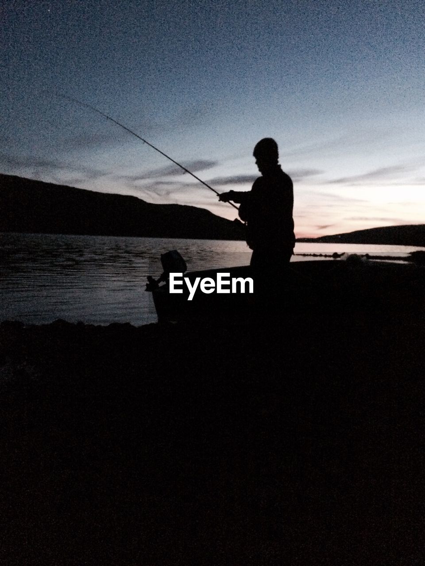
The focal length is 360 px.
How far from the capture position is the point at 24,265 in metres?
30.5

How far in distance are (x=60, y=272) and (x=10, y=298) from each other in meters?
11.4

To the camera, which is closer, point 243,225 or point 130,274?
point 243,225

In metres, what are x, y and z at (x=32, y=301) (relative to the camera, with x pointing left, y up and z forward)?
(7.87, -0.81, 15.98)

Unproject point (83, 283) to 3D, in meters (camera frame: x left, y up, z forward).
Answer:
(7.92, -0.01, 22.38)

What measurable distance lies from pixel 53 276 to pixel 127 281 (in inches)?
194

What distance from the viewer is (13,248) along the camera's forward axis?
54.2m

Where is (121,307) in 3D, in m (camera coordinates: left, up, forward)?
(3.96, -1.08, 15.95)

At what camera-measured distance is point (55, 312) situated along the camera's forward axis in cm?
1399

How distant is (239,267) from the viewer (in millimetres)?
10094

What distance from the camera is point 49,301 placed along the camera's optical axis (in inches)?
636

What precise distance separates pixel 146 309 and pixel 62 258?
2816 cm

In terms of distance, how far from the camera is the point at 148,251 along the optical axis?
72188 millimetres

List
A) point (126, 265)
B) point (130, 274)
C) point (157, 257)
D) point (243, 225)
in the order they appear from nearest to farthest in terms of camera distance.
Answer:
point (243, 225) → point (130, 274) → point (126, 265) → point (157, 257)

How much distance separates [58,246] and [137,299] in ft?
192

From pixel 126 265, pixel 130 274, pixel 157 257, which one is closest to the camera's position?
pixel 130 274

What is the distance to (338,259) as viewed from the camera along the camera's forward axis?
942cm

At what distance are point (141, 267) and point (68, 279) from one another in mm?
13062

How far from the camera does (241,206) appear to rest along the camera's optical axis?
542 centimetres

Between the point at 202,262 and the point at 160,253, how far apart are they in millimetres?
28039

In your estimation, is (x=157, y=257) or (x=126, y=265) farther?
(x=157, y=257)

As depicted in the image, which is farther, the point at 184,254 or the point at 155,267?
the point at 184,254

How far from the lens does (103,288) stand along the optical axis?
821 inches
